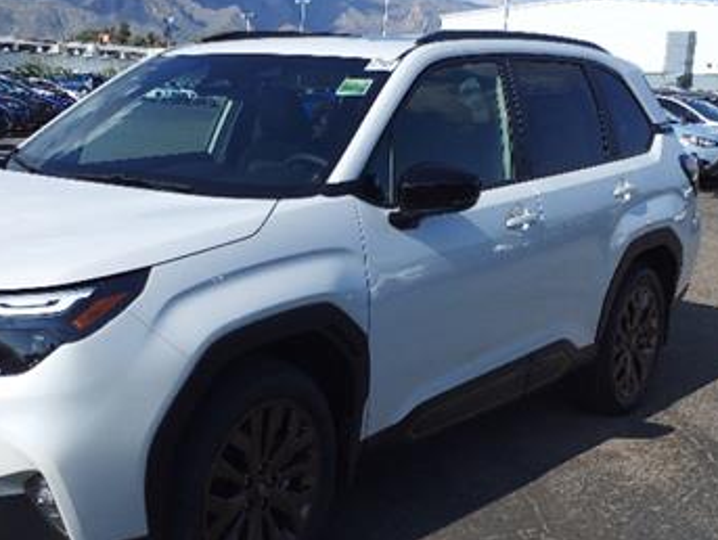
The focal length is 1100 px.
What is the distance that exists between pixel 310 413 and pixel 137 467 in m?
0.74

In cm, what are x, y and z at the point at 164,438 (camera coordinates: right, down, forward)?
(-52, 45, 292)

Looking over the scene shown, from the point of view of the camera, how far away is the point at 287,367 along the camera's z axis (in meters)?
3.36

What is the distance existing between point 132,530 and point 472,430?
264 cm

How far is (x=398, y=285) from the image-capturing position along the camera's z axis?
3.70m

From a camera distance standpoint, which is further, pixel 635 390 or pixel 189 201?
pixel 635 390

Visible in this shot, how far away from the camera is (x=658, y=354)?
590cm

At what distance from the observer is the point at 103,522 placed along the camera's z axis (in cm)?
281

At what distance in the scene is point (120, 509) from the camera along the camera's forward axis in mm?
2843

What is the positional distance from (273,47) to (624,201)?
72.6 inches

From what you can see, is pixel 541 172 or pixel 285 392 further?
pixel 541 172

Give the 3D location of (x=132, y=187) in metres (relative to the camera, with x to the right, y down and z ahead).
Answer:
(-0.76, -0.28, 3.67)

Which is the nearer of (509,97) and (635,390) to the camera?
(509,97)

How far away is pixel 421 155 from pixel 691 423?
2473mm

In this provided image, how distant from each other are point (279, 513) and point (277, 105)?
4.92ft

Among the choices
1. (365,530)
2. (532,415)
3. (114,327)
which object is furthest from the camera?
(532,415)

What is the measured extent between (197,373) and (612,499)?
7.41 feet

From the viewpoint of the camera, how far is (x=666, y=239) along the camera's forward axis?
18.5 feet

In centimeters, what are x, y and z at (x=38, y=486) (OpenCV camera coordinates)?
(-81, 55, 272)

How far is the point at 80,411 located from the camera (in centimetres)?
271

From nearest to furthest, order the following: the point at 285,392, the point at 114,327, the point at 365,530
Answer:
the point at 114,327, the point at 285,392, the point at 365,530

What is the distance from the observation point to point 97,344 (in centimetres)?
273

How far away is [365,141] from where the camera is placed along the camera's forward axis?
3747mm
